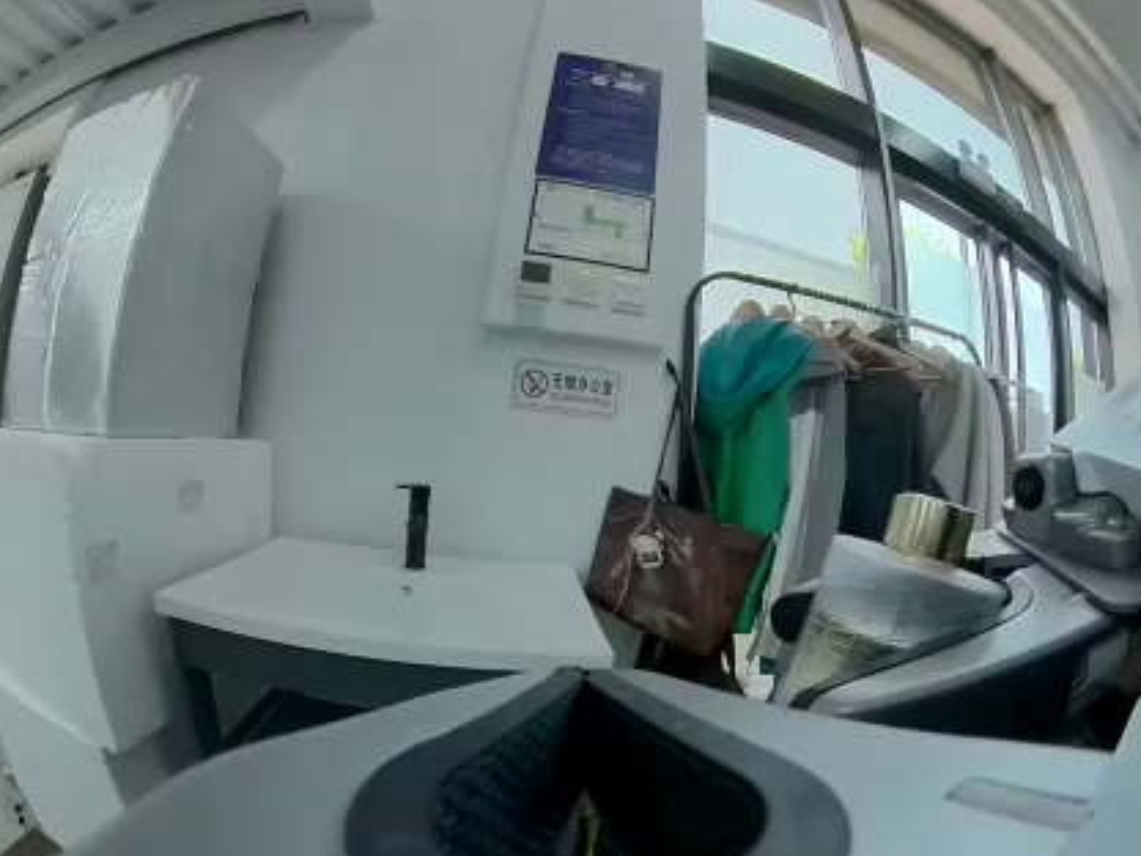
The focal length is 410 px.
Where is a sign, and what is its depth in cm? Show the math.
Location: (577, 390)
Opposite edges: (513, 381), (616, 395)
Size in the image = √((616 − 513)² + (395 − 381)²) = 104 px
Physical size ≈ 24.4 cm
Depth = focal length × physical size ÷ size in the image = 410 × 24.4 ÷ 104 = 96.2 cm
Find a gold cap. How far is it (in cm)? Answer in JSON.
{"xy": [925, 525], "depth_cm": 11.3}
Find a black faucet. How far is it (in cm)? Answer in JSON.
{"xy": [418, 492], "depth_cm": 81.1}
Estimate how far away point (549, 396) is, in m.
0.948
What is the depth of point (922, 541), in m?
0.112
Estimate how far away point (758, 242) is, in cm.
133.7
